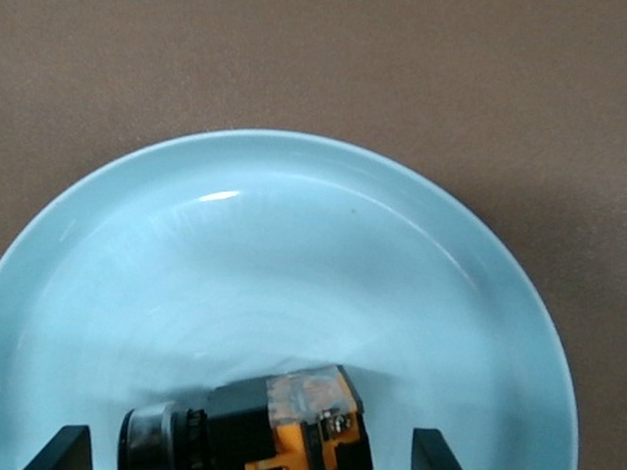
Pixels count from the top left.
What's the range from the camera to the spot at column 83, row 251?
It's 6.4 in away.
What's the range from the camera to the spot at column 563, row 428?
It's 6.1 in away.
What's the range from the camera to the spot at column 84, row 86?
It's 6.6 in away.
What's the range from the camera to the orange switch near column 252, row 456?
It's 5.4 in away.
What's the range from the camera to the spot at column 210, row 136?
It's 6.0 in away.
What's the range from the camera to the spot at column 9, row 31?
It's 6.6 in away.
